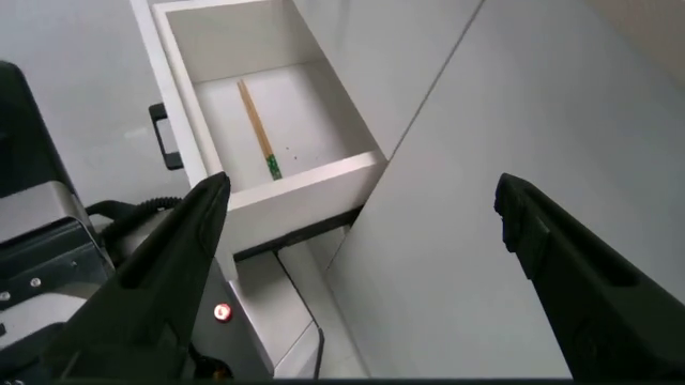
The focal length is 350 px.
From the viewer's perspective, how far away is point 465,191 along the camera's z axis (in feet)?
0.866

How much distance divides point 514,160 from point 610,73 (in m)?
0.072

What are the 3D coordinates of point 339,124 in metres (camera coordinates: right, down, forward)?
(0.004, -0.119, 0.585)

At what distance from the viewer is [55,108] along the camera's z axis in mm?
989

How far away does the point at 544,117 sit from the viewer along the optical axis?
18.5cm

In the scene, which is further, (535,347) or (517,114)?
(535,347)

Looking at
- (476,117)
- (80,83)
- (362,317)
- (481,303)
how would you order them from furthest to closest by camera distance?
1. (80,83)
2. (362,317)
3. (481,303)
4. (476,117)

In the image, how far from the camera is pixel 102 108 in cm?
99.7

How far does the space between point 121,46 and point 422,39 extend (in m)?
1.163

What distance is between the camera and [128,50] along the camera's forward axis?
3.542ft

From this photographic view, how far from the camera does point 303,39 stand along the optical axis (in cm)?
59.3

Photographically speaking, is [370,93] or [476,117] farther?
[370,93]

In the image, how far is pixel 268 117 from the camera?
22.61 inches

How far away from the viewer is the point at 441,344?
37.2 centimetres

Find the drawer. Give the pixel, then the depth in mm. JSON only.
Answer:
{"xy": [320, 175], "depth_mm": 385}

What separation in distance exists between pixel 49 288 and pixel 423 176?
15.17 inches

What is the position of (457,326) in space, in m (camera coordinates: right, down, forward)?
(0.115, 0.125, 0.332)

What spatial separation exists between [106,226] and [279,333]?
1.151 feet
